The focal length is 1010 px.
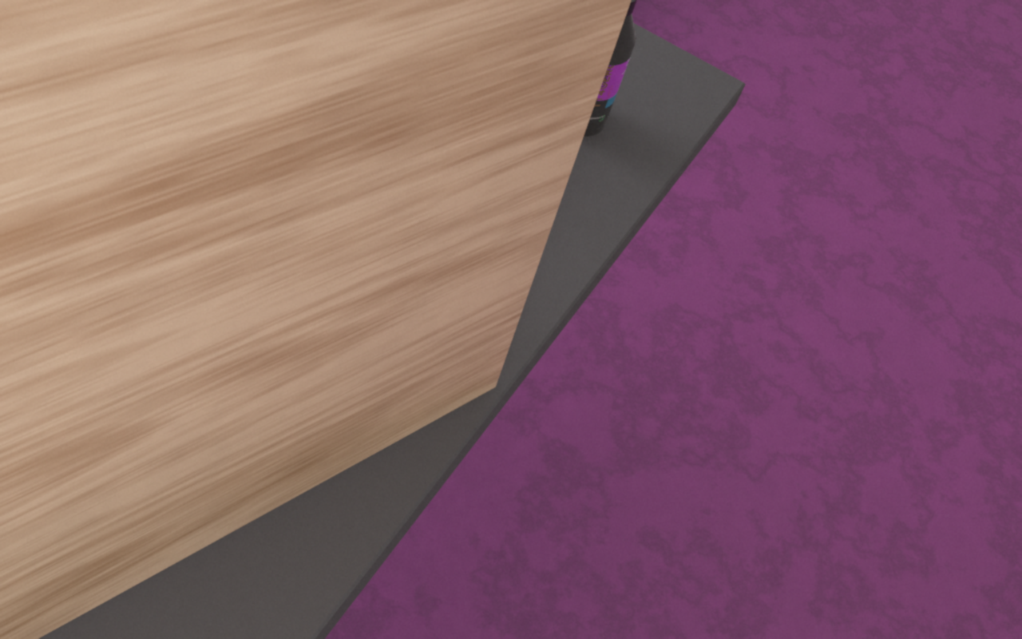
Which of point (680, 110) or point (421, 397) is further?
point (680, 110)

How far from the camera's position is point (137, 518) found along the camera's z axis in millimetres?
497

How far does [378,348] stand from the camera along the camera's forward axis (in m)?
0.53

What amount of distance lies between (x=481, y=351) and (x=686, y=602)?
0.81m

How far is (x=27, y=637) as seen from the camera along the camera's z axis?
51.4 centimetres

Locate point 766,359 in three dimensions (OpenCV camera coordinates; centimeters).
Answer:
(40.0, 6.3, 158.1)

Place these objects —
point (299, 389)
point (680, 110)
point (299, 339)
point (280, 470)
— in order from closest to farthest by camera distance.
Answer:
point (299, 339), point (299, 389), point (280, 470), point (680, 110)

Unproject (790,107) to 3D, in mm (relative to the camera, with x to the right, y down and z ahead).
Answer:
(549, -417, 1991)

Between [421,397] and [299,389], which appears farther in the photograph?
[421,397]

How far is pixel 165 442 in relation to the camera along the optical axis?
462 mm

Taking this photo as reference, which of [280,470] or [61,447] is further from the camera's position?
[280,470]

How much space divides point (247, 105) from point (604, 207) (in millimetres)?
493

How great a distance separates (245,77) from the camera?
1.076ft

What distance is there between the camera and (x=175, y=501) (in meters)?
0.51

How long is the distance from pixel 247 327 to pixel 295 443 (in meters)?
0.13

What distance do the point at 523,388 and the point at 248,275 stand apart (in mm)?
1058

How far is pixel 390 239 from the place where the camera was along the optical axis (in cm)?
45.7

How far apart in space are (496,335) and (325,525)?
15.1 cm

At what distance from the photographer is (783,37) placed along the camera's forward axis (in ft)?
7.01

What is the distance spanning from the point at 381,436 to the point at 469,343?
0.08m

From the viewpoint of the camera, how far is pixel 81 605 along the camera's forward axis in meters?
0.53

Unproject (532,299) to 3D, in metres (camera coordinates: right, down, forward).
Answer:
(0.015, -0.014, 0.730)

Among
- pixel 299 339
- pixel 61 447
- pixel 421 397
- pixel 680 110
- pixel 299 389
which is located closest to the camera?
pixel 61 447
